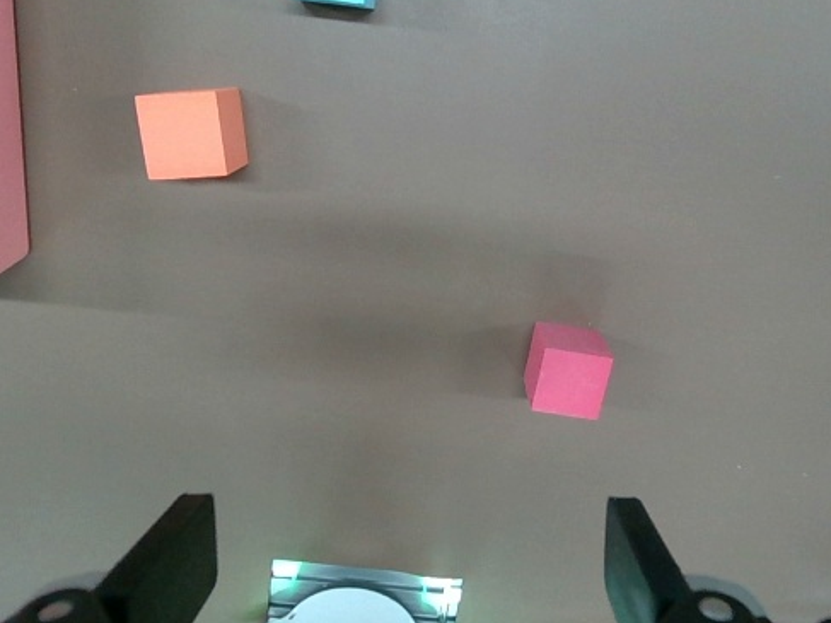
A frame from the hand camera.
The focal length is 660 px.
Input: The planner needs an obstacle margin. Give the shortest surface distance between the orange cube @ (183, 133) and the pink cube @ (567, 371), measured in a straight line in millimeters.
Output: 274 mm
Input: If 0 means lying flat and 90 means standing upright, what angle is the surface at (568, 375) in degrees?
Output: 1°
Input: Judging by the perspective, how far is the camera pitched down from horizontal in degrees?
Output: 69°
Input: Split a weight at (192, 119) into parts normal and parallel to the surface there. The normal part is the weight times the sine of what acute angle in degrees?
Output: 85°
